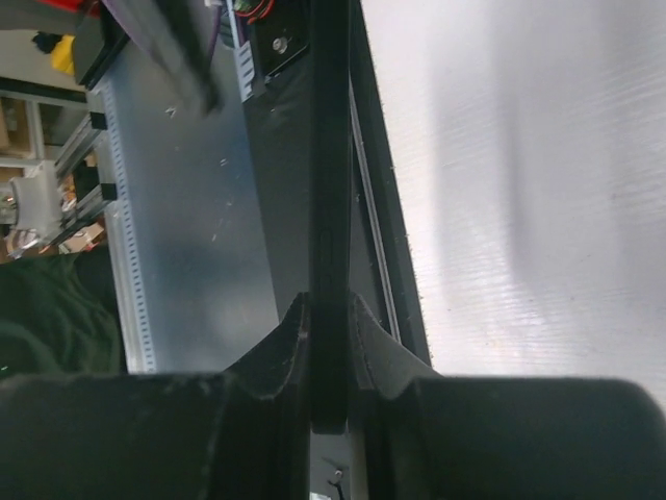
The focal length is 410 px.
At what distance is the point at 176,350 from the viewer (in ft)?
1.921

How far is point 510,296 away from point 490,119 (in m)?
0.114

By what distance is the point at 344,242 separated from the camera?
0.125 m

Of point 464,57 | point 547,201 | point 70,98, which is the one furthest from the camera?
point 70,98

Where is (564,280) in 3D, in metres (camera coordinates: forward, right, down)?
(0.237, 0.136, 0.015)

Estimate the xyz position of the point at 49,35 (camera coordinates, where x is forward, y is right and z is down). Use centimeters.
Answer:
(213.7, -151.3, -116.3)

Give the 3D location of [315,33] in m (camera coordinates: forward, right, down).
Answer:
(0.124, -0.006, -0.068)

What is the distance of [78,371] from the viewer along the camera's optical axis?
934 millimetres

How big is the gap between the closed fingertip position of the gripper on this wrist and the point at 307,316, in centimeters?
3.0

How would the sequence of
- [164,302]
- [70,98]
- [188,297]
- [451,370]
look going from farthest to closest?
[70,98], [164,302], [188,297], [451,370]

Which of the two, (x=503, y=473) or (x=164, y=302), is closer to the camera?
(x=503, y=473)

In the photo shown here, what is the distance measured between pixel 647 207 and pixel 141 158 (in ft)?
2.033

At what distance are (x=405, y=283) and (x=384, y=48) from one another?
0.592 ft

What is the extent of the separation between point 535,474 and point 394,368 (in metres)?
0.053

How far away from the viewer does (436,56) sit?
28.0 cm

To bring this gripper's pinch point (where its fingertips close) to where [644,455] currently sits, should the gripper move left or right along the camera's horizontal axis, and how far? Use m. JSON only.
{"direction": "right", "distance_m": 0.025}

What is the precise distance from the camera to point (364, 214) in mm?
334

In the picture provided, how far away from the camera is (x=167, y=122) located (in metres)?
0.544

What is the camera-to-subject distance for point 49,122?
7.760 ft

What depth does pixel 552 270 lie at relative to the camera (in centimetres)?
24.1

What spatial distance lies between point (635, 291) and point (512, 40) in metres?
0.162

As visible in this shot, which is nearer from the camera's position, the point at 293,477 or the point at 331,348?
the point at 293,477

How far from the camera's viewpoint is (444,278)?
29.1 centimetres

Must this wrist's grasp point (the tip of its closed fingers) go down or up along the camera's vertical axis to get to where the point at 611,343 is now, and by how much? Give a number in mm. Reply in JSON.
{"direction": "down", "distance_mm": 31}

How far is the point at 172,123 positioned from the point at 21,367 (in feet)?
2.258

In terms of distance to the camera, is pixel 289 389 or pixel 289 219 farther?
pixel 289 219

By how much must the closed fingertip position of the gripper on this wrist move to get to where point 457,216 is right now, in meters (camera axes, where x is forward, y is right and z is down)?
(0.130, 0.086, -0.044)
